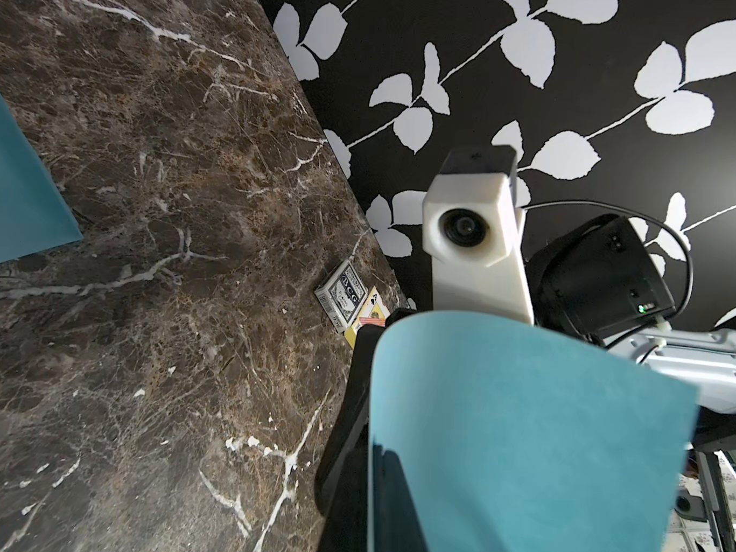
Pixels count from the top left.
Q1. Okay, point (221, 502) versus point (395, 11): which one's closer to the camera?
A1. I'd say point (221, 502).

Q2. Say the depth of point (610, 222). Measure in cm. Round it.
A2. 20 centimeters, roughly.

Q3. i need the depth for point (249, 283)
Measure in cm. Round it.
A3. Approximately 41 centimeters.

